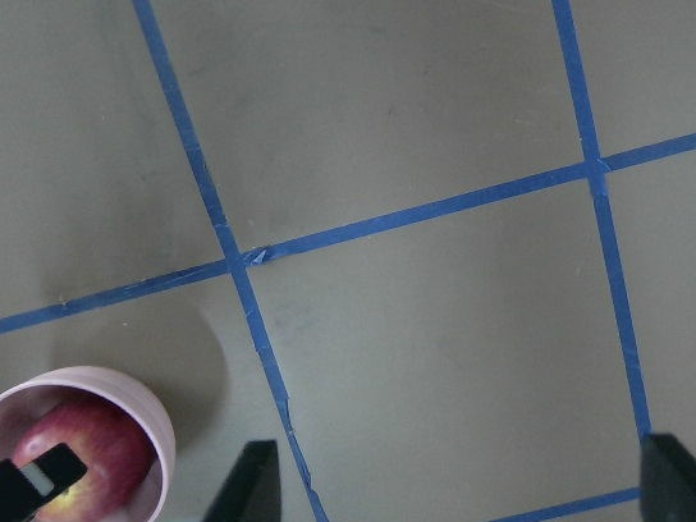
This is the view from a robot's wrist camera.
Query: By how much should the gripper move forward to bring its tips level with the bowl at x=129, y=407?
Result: Around 18.4 centimeters to go.
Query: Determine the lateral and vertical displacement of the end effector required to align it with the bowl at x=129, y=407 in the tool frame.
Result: Move the gripper 18.1 centimeters to the left and 6.3 centimeters down.
